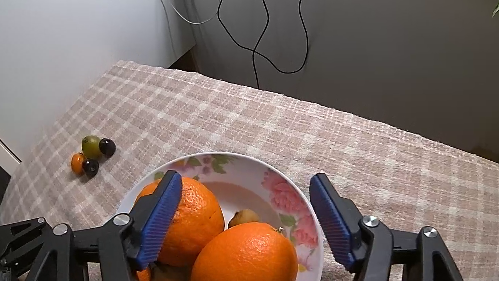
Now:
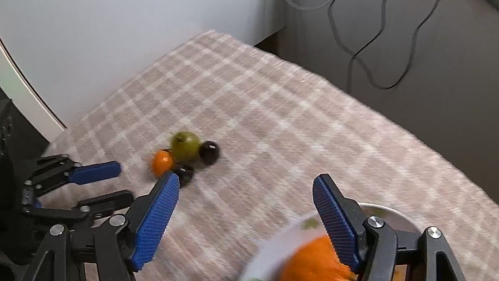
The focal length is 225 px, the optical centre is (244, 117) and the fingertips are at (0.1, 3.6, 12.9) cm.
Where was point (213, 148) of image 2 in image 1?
[107, 143]
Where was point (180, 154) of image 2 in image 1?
[88, 153]
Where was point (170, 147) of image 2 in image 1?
[82, 150]
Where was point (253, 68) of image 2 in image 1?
[145, 80]
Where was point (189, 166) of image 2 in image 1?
[96, 161]
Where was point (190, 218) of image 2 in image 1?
[95, 198]
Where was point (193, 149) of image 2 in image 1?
[95, 147]
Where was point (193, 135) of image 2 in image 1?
[95, 137]
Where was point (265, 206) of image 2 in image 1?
[143, 177]
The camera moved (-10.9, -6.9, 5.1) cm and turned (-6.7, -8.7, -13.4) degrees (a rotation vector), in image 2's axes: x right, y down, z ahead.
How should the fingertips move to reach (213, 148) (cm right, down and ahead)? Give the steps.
In image 1: (107, 143)
Lens distortion: too large to triangulate
Estimated depth ≈ 23.0 cm
Right of the camera = (x − centre x) × depth / focal length = (213 − 244) × 23.0 / 225 = -3.2 cm
Down from the camera = (y − centre y) × depth / focal length = (148 − 117) × 23.0 / 225 = 3.2 cm
Offset = (right, down, depth) − fingertips = (-3.2, 3.2, 23.0) − (0.1, 3.6, 12.9) = (-3.3, -0.4, 10.1) cm
Between the fingers? no
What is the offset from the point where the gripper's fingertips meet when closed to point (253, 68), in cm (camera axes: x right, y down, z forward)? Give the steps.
In image 1: (145, 80)
Lens distortion: too large to triangulate
Estimated depth ≈ 32.8 cm
Right of the camera ≈ 1.4 cm
Down from the camera ≈ -7.3 cm
Offset = (right, down, depth) − fingertips = (1.4, -7.3, 32.8) − (0.1, 3.6, 12.9) = (1.3, -10.9, 19.9) cm
Between the fingers? no
